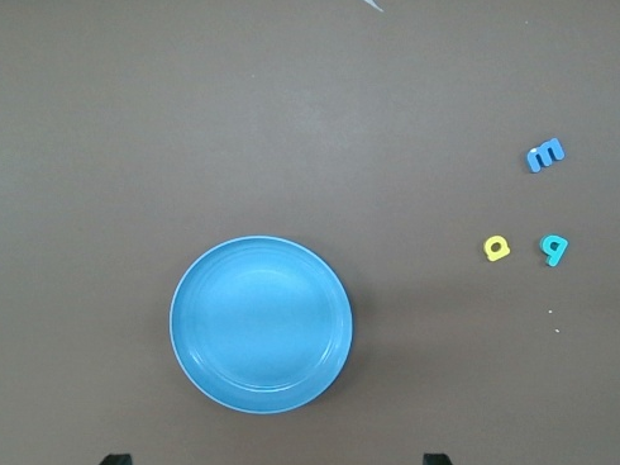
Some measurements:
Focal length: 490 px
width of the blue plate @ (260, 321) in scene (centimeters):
20
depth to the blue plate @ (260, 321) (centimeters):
55
